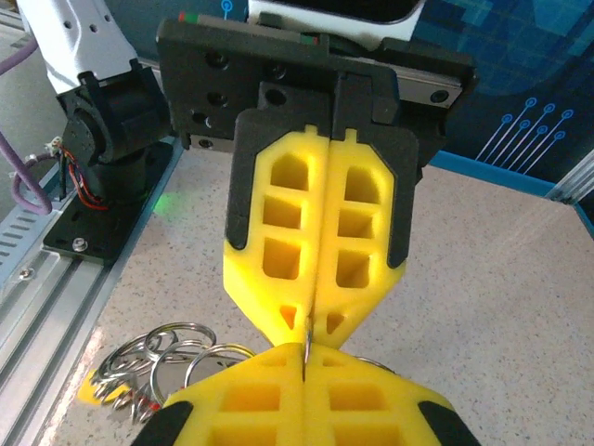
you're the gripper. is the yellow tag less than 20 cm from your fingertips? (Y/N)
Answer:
N
